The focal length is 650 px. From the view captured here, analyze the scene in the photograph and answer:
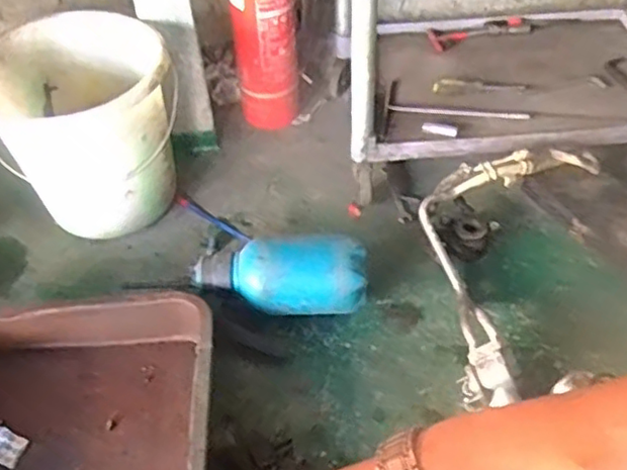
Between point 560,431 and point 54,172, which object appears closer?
point 560,431

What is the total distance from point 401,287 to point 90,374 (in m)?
0.53

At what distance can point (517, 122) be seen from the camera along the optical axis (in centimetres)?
123.3

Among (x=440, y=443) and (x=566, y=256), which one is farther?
(x=566, y=256)

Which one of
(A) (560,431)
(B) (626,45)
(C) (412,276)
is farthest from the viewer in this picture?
(B) (626,45)

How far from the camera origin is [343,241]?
104.6 centimetres

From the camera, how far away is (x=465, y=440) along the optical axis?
0.867 ft

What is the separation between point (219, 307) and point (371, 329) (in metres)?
0.25

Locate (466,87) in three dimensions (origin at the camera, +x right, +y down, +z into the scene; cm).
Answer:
(29.9, -28.6, 129.6)

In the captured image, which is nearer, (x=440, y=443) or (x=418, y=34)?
(x=440, y=443)

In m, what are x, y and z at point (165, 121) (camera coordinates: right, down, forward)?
(-0.256, -0.193, 1.150)

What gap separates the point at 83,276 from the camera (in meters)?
1.16

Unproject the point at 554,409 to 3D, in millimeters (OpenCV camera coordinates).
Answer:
(96, 70, 253)

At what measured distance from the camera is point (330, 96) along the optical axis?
146.2 cm

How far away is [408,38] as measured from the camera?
1.42 metres

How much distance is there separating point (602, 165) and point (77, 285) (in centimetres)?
99.7

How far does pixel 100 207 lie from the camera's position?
120.7 centimetres

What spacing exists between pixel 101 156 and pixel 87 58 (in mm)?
230

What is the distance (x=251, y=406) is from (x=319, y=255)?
0.26m

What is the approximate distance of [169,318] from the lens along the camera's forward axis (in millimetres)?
1039

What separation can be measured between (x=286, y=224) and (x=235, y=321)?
0.28 meters

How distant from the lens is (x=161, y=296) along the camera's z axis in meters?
1.02

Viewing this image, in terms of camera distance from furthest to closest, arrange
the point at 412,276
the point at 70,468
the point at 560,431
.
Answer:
the point at 412,276, the point at 70,468, the point at 560,431
